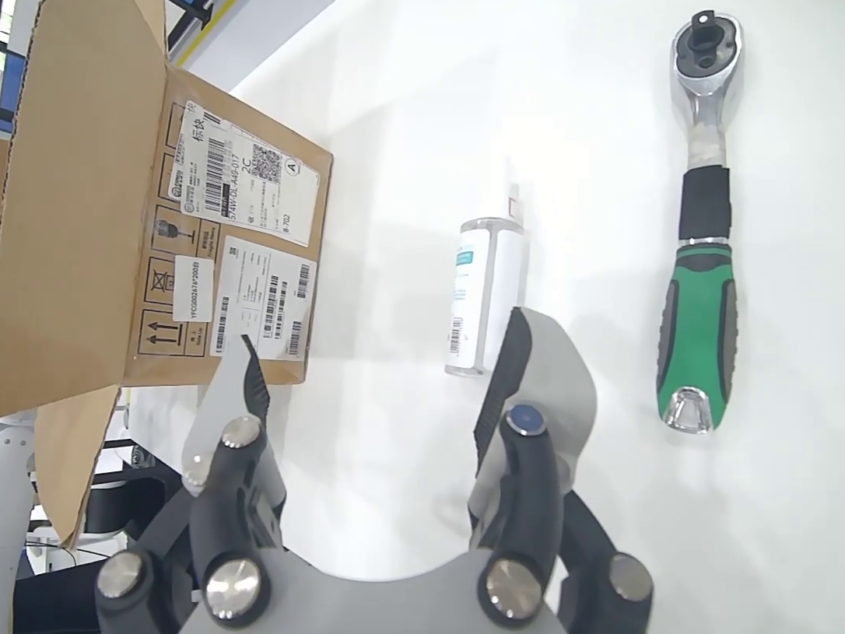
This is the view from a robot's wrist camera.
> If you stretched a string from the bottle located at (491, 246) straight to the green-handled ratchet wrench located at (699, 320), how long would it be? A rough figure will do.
108 mm
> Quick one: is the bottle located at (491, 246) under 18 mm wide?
no
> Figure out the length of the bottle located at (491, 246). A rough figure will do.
97 mm
